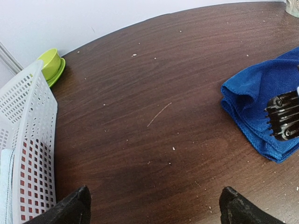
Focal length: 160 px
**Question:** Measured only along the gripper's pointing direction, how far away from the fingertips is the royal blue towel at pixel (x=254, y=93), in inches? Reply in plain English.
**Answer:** The fingertips would come level with the royal blue towel at pixel (x=254, y=93) after a forward move of 5.0 inches.

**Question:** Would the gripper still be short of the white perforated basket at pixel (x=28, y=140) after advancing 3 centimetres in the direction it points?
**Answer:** Yep.

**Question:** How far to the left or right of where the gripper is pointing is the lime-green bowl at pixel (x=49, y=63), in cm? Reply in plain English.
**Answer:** To line the gripper up with the lime-green bowl at pixel (x=49, y=63), it needs to move 27.5 centimetres left.

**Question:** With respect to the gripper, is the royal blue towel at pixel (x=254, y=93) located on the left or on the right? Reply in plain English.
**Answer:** The royal blue towel at pixel (x=254, y=93) lies to the gripper's right.

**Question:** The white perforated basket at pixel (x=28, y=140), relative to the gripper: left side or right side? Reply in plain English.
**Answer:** Relative to the gripper, the white perforated basket at pixel (x=28, y=140) is on the left.

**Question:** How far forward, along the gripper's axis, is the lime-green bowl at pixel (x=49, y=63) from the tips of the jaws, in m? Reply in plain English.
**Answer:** For the fingertips to be even with the lime-green bowl at pixel (x=49, y=63), the arm must advance 0.294 metres.

